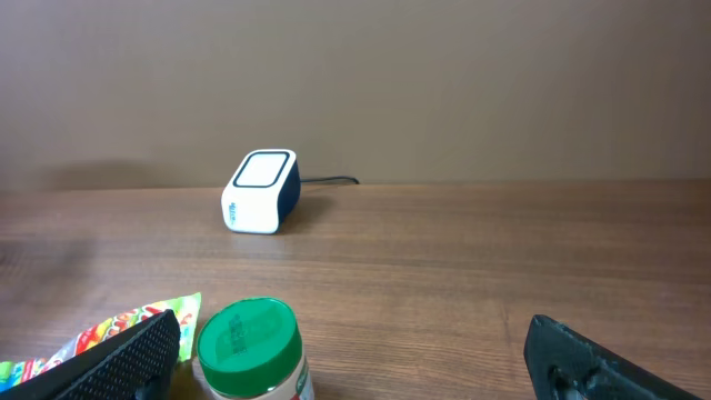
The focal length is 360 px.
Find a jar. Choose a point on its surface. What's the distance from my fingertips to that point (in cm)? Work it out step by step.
Where the fingertips would meet: at (351, 331), depth ~ 9.5 cm
Jar: at (250, 346), depth ~ 22.2 cm
Forward = object depth - fingertip depth = 22.2 - 9.5 = 12.7 cm
Right of the fingertips ~ -6.3 cm
Down from the fingertips ~ 5.7 cm
Distance = sqrt(forward**2 + right**2 + down**2) = sqrt(12.7**2 + (-6.3)**2 + 5.7**2) = 15.3 cm
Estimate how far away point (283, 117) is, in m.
0.622
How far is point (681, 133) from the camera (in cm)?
52.6
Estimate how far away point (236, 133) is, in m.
0.652
